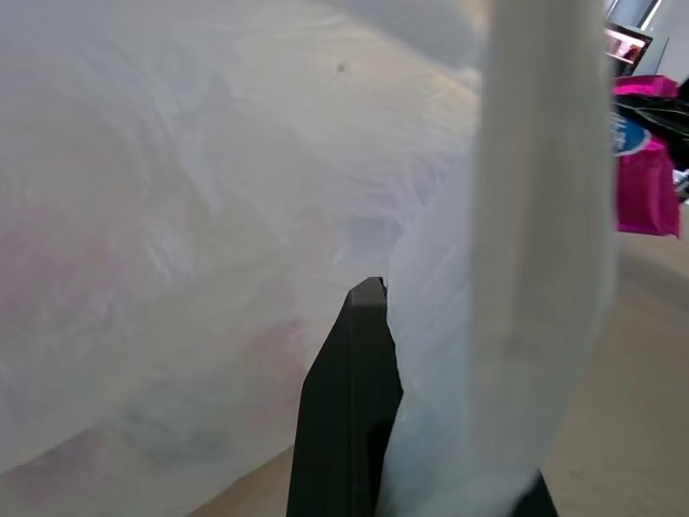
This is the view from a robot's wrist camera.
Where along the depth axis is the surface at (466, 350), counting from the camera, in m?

It's roughly 0.108 meters from the lens.

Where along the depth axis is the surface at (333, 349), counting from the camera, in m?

It's roughly 0.075 meters from the lens.

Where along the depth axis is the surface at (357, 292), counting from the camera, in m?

It's roughly 0.094 meters from the lens.

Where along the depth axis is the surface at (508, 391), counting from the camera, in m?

It's roughly 0.110 meters from the lens.

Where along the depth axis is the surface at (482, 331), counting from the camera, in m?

It's roughly 0.123 meters from the lens.

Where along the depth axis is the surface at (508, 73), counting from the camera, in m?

It's roughly 0.122 meters from the lens.

